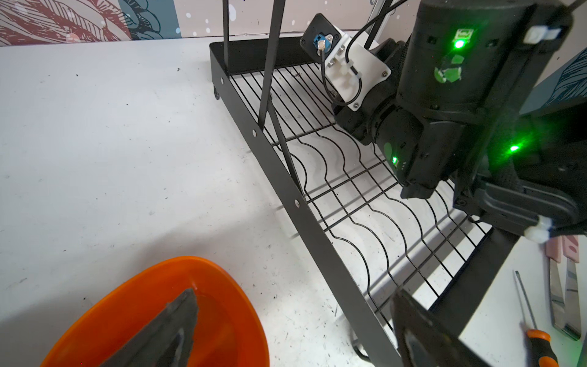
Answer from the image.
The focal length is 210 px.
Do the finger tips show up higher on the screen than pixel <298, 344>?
Yes.
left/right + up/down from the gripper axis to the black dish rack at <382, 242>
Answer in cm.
Move the gripper 11.9 centimeters to the right and 10.2 centimeters down.
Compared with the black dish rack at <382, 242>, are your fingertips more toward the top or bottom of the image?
The fingertips are closer to the bottom edge than the black dish rack at <382, 242>.
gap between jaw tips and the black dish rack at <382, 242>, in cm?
My estimate: 21.1 centimeters.
